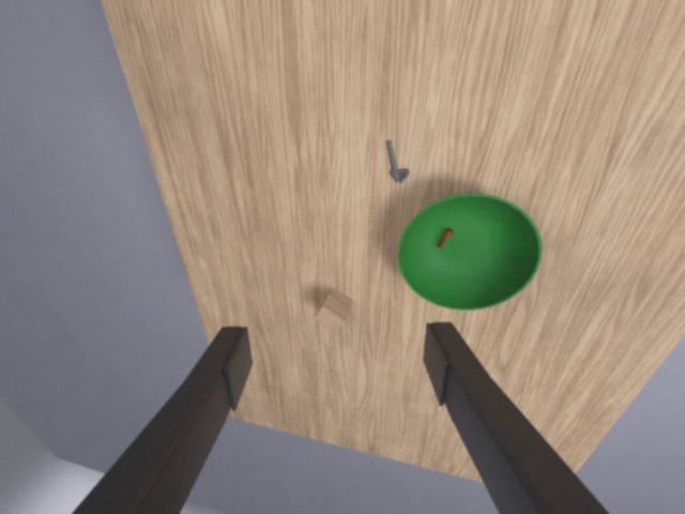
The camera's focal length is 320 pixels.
**Question:** How do I reposition the tool tip sideways and up or down so it's aimed at the spot at <470, 167>? Use a full sentence.
**Answer:** Along its own axes, the gripper should go toward the spot at <470, 167> by 14.8 centimetres to the right and 4.3 centimetres up.

**Question:** how far ahead along the gripper direction is the bolt at pixel <444, 237>
Use a full sentence.
**Answer:** The approach depth from the fingertips to the bolt at pixel <444, 237> is about 26.2 centimetres.

**Question:** How much more must the gripper move forward for its fingers to be level with the bowl at pixel <472, 254>? Use a full sentence.
**Answer:** The axial distance from the jaws to the bowl at pixel <472, 254> is 26.4 centimetres.

**Question:** how far do my fingers have to go to hit the spot at <395, 176>, each way
Use a full sentence.
**Answer:** To bring the fingertips to the spot at <395, 176>, the gripper must move 6.8 centimetres to the right, 3.2 centimetres up and 27.2 centimetres forward.

**Question:** From the wrist camera view, is the bowl at pixel <472, 254> on the gripper's left side?
**Answer:** no

**Question:** Left or right of the claw is the bolt at pixel <444, 237>? Use a full sentence.
**Answer:** Relative to the end effector, the bolt at pixel <444, 237> falls on the right.

**Question:** The spot at <470, 167>: how far in front of the fingers, along the direction the hand points? Use a full sentence.
**Answer:** The approach depth from the fingertips to the spot at <470, 167> is about 25.5 centimetres.

**Question:** For alignment with the spot at <460, 210>, is a left correction of the hand required?
**Answer:** no

